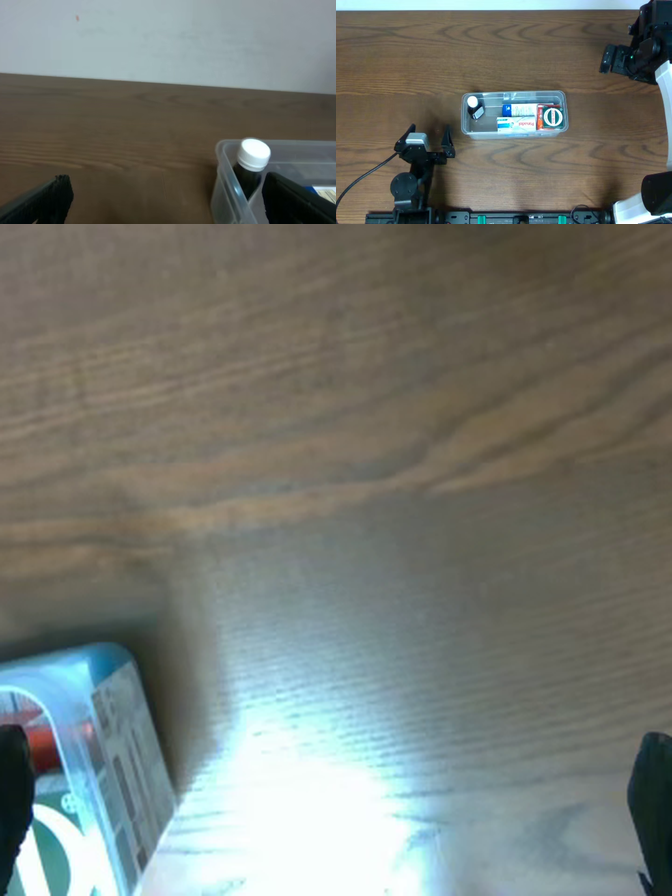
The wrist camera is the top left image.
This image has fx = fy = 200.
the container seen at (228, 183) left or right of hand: Right.
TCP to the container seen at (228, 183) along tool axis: 7.0 cm.
